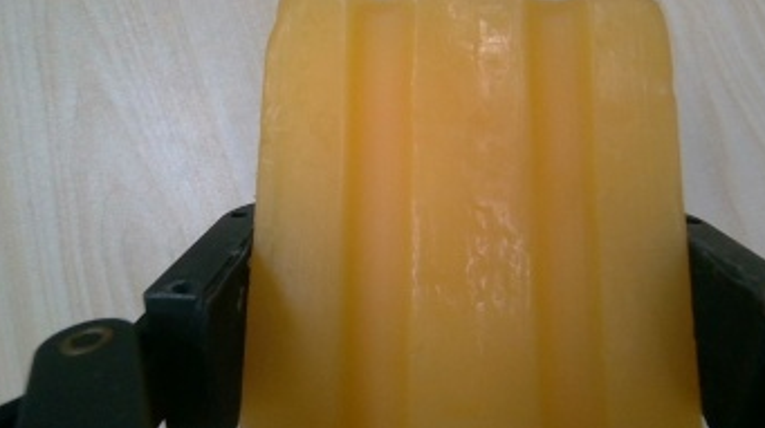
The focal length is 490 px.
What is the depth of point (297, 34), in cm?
8.2
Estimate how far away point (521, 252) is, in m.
0.07
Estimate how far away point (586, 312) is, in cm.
7.4
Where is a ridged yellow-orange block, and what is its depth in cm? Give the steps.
Position in the image: (472, 321)
Endpoints: (256, 225), (683, 225)
Size in the image = 683 - 256 = 427 px
True size ≈ 6.7 cm
Distance from the camera = focal length * true size / size in the image = 490 * 6.7 / 427 = 7.7 cm
